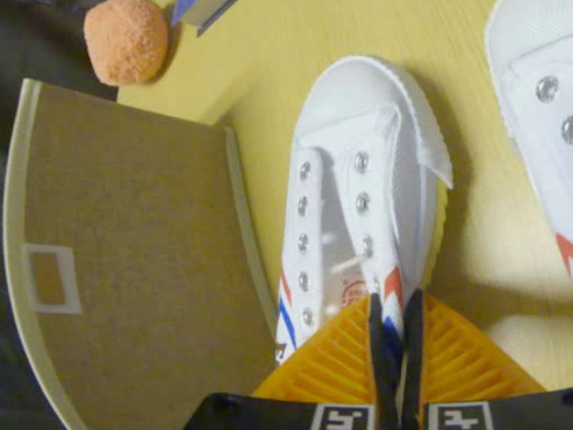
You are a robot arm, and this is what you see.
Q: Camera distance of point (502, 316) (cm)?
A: 15.3
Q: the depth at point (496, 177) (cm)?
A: 15.8
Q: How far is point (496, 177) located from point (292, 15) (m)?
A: 0.238
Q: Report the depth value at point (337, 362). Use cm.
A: 10.7
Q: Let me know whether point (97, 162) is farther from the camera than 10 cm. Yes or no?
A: Yes
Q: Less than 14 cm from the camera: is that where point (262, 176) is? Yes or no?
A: No
